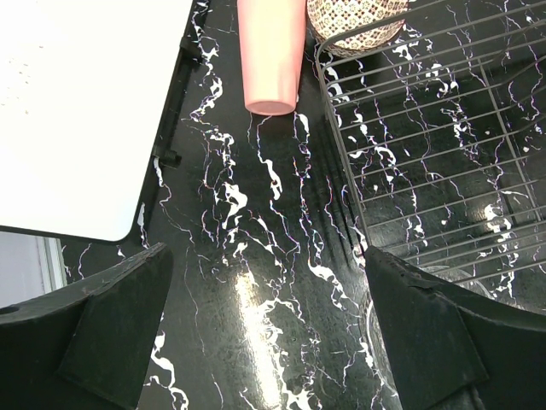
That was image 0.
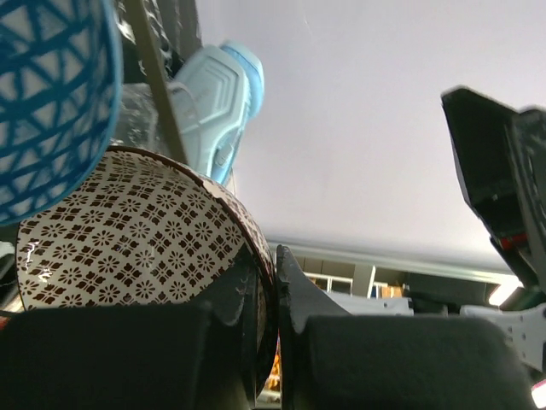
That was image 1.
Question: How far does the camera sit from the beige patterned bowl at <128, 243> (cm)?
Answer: 17.5 centimetres

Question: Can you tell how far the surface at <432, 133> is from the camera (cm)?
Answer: 57.7 centimetres

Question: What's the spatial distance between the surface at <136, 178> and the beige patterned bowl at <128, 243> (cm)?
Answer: 4.4 centimetres

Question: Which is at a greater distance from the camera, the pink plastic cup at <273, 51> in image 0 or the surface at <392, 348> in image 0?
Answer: the pink plastic cup at <273, 51> in image 0

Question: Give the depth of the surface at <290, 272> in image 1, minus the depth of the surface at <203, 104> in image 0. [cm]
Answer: -33.3 centimetres

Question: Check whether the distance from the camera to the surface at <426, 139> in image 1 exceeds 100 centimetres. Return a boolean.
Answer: false

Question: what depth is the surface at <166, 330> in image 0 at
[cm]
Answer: 40.6 centimetres

